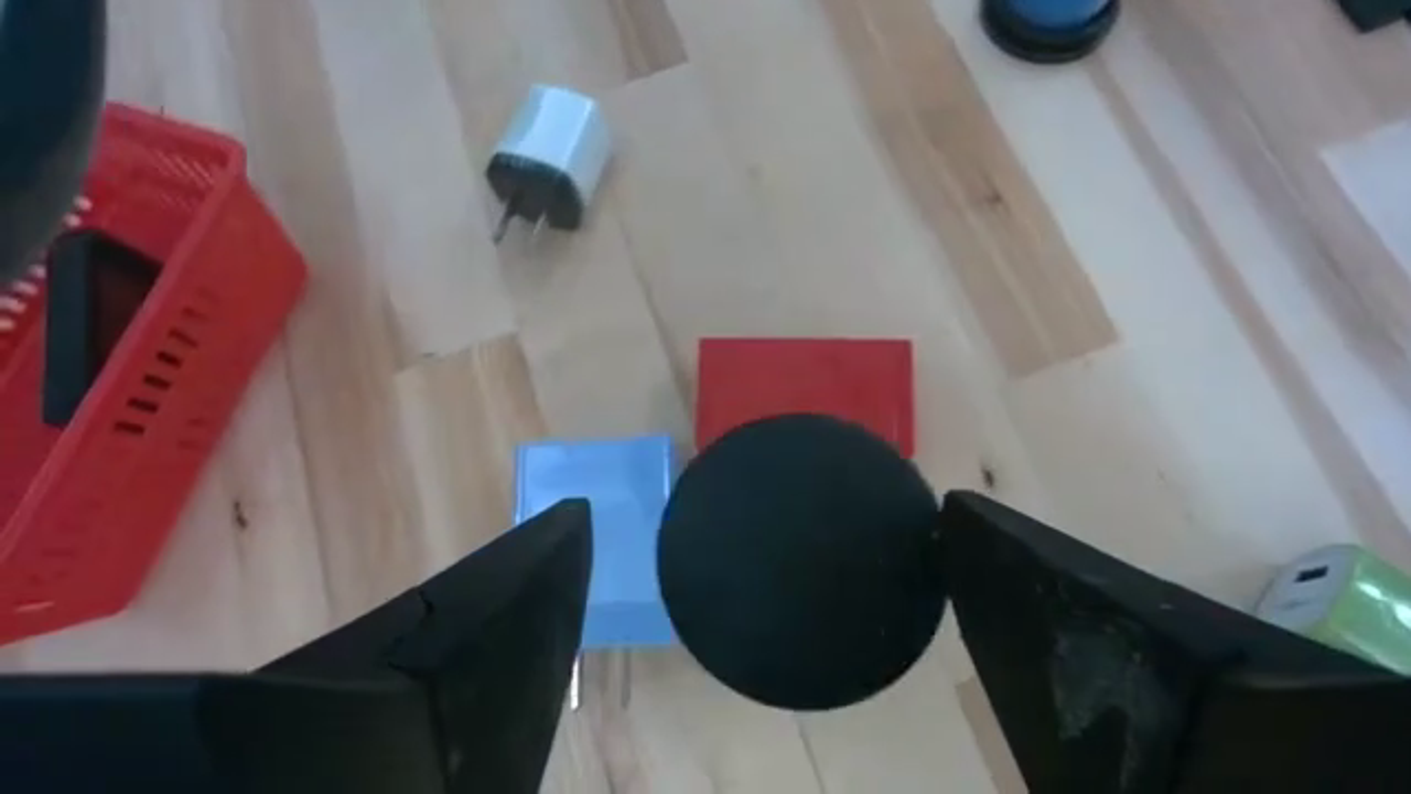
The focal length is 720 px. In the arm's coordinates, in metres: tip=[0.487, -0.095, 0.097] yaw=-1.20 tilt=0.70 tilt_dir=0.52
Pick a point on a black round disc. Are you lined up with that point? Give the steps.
Black round disc: pixel (801, 528)
Where the gripper would land if lowered vertically: (776, 530)
Offset right in the image: about 0.003 m
Offset up in the image: about 0.000 m
Image right, in the arm's axes = (cos(yaw), sin(yaw)) = (cos(-1.20), sin(-1.20)) = (0.362, -0.932)
Image up, in the arm's axes = (-sin(yaw), cos(yaw)) = (0.932, 0.362)
Move = offset right * image right + offset up * image up = 0.003 * (0.362, -0.932) + 0.000 * (0.932, 0.362) = (0.001, -0.003) m
New position = tip + move = (0.487, -0.095) + (0.001, -0.003) = (0.488, -0.098) m
Length of the move = sqrt(0.001^2 + (-0.003)^2) = 0.003 m
Lined up (within 0.02 m)? 0.003 < 0.02, so yes
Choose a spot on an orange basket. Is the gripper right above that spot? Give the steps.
Orange basket: pixel (95, 475)
Where the gripper would land if lowered vertically: (776, 530)
Offset right in the image: about -0.183 m
Offset up in the image: about 0.027 m
Image right, in the arm's axes = (cos(yaw), sin(yaw)) = (cos(-1.20), sin(-1.20)) = (0.362, -0.932)
Image up, in the arm's axes = (-sin(yaw), cos(yaw)) = (0.932, 0.362)
Move = offset right * image right + offset up * image up = -0.183 * (0.362, -0.932) + 0.027 * (0.932, 0.362) = (-0.041, 0.180) m
New position = tip + move = (0.487, -0.095) + (-0.041, 0.180) = (0.446, 0.085) m
Length of the move = sqrt((-0.041)^2 + 0.180^2) = 0.185 m
Lined up (within 0.02 m)? 0.185 >= 0.02, so no
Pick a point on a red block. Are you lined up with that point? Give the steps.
Red block: pixel (841, 378)
Where the gripper would land if lowered vertically: (776, 530)
Offset right in the image: about 0.017 m
Offset up in the image: about 0.057 m
Image right, in the arm's axes = (cos(yaw), sin(yaw)) = (cos(-1.20), sin(-1.20)) = (0.362, -0.932)
Image up, in the arm's axes = (-sin(yaw), cos(yaw)) = (0.932, 0.362)
Move = offset right * image right + offset up * image up = 0.017 * (0.362, -0.932) + 0.057 * (0.932, 0.362) = (0.059, 0.005) m
New position = tip + move = (0.487, -0.095) + (0.059, 0.005) = (0.546, -0.090) m
Length of the move = sqrt(0.059^2 + 0.005^2) = 0.059 m
Lined up (within 0.02 m)? 0.059 >= 0.02, so no
